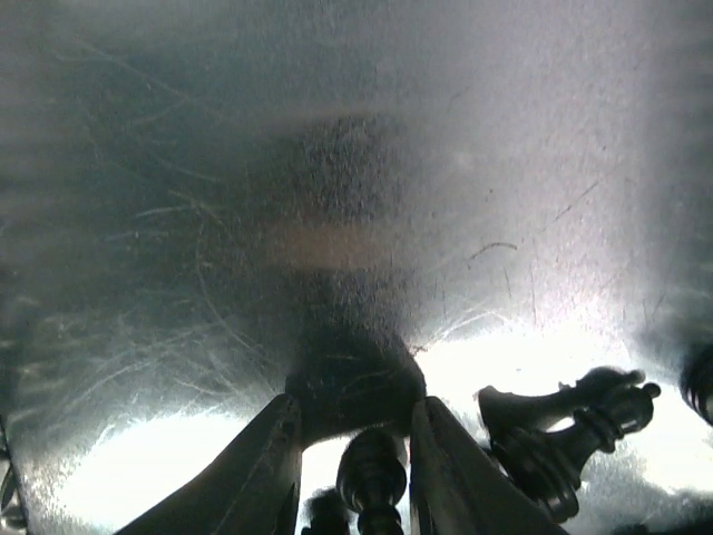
[request] Are my finger tips less than 2.8 cm off from the small black pawn at [370, 474]?
[reply] Yes
